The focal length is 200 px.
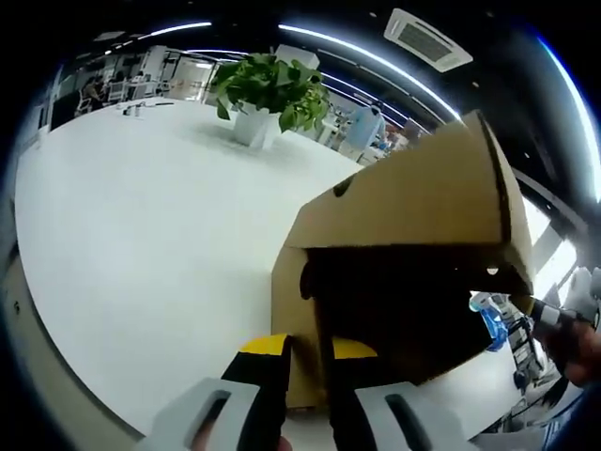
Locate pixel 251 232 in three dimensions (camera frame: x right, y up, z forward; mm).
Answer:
(-80, 16, 264)

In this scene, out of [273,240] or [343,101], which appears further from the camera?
[343,101]

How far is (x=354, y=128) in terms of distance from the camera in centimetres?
233.1

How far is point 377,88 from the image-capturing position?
404.0 cm

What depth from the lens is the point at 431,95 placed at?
2548mm

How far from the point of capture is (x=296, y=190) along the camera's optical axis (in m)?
0.418

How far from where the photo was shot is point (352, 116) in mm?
2322

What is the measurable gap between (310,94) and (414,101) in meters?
4.980

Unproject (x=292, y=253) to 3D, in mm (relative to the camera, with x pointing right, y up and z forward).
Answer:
(-15, -8, 170)

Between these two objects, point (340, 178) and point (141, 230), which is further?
point (340, 178)

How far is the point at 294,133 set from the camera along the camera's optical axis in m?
0.927

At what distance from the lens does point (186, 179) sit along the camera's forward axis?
283mm

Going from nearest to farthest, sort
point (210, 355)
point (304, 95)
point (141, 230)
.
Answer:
point (210, 355) < point (141, 230) < point (304, 95)

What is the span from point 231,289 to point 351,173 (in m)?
0.721

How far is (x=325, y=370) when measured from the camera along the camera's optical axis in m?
0.081

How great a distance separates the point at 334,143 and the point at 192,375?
3138 millimetres

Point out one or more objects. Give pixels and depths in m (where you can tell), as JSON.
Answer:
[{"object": "white table", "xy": [141, 216], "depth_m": 0.188}, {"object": "brown cardboard shoe box", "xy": [394, 282]}]

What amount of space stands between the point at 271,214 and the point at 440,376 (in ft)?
1.246
